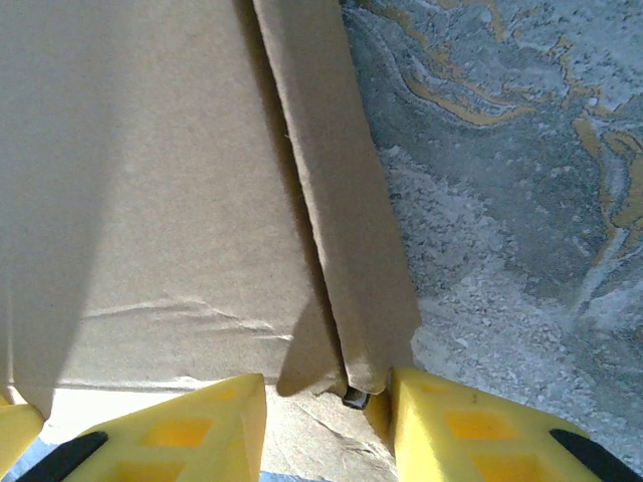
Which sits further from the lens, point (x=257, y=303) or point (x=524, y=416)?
Point (x=257, y=303).
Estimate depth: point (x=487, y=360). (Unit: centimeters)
10.9 cm.
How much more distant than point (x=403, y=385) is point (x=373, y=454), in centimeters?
2.1 cm.
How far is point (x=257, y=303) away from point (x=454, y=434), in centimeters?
5.9 cm.
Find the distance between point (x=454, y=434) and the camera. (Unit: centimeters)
6.7 cm.
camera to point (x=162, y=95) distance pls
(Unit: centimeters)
11.5 cm.
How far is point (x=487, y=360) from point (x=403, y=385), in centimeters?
4.1 cm.
